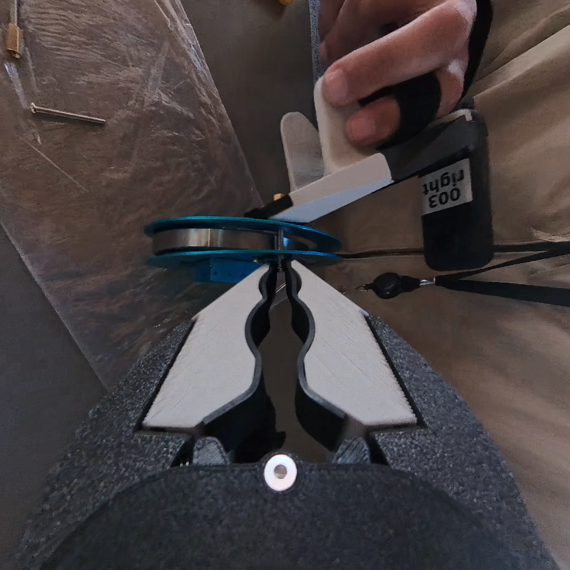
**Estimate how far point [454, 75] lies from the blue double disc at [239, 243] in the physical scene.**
around 13.6 cm

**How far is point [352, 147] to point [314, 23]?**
around 28.9 cm

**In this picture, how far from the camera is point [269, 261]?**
around 13.7 cm

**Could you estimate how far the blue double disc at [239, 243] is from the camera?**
around 13.0 cm

